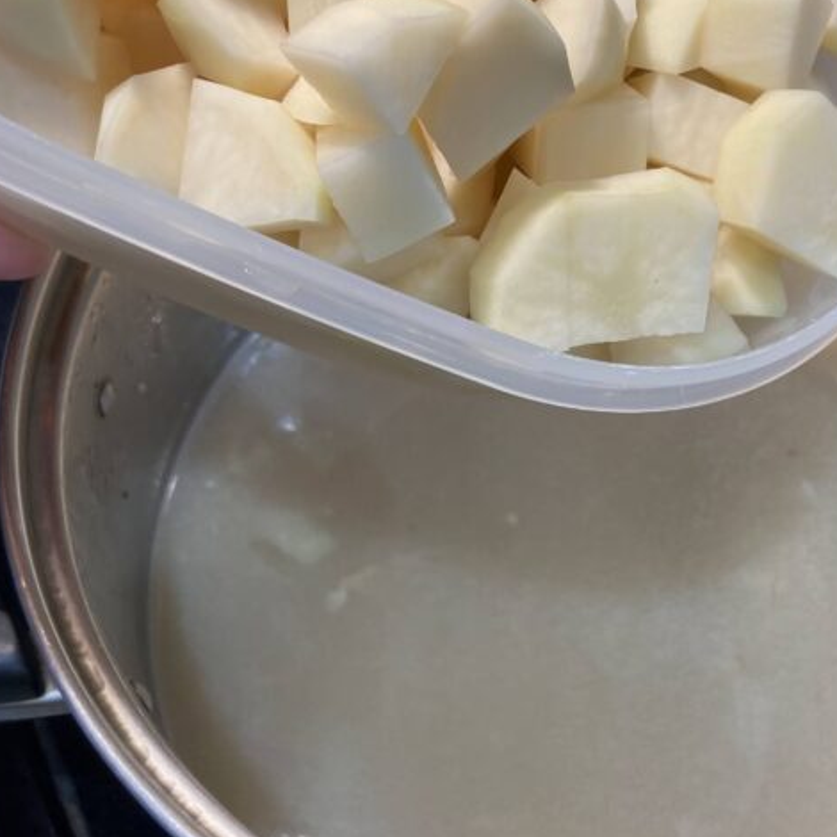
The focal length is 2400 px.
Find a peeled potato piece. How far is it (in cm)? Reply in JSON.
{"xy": [597, 260], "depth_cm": 40.8}
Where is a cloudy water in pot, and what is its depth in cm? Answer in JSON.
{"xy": [677, 640], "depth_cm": 49.2}
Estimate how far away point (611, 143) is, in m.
0.425
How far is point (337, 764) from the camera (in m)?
0.472
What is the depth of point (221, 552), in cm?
50.8
